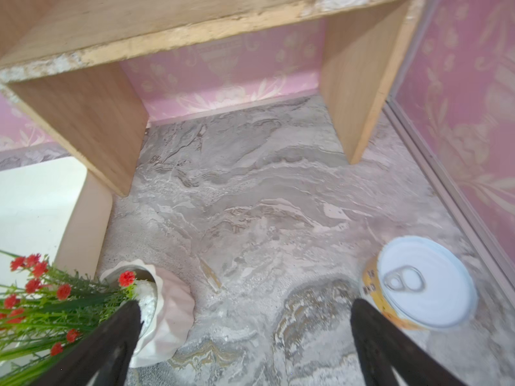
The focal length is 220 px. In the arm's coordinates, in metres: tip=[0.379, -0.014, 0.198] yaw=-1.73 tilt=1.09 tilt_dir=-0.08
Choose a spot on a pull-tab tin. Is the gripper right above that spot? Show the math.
Pull-tab tin: pixel (425, 284)
Where the gripper would land: (268, 339)
Gap right in the picture ≈ 0.145 m
Gap up in the picture ≈ 0.035 m
Picture right, in the arm's axes = (cos(yaw), sin(yaw)) = (cos(-1.73), sin(-1.73)) = (-0.159, -0.987)
Picture up, in the arm's axes = (-sin(yaw), cos(yaw)) = (0.987, -0.159)
Move = gap right × picture right + gap up × picture up = 0.145 × (-0.159, -0.987) + 0.035 × (0.987, -0.159) = (0.011, -0.149) m
Goal = tip + move = (0.379, -0.014) + (0.011, -0.149) = (0.390, -0.163) m
Length of the move = √(0.011² + (-0.149)²) = 0.149 m
Lined up (within 0.02 m)? 0.149 ≥ 0.02, so no
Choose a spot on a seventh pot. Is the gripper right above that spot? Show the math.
Seventh pot: pixel (174, 317)
Where the gripper would land: (268, 339)
Gap right in the picture ≈ -0.089 m
Gap up in the picture ≈ 0.014 m
Picture right, in the arm's axes = (cos(yaw), sin(yaw)) = (cos(-1.73), sin(-1.73)) = (-0.159, -0.987)
Picture up, in the arm's axes = (-sin(yaw), cos(yaw)) = (0.987, -0.159)
Move = gap right × picture right + gap up × picture up = -0.089 × (-0.159, -0.987) + 0.014 × (0.987, -0.159) = (0.028, 0.086) m
Goal = tip + move = (0.379, -0.014) + (0.028, 0.086) = (0.407, 0.072) m
Length of the move = √(0.028² + 0.086²) = 0.090 m
Lined up (within 0.02 m)? 0.090 ≥ 0.02, so no
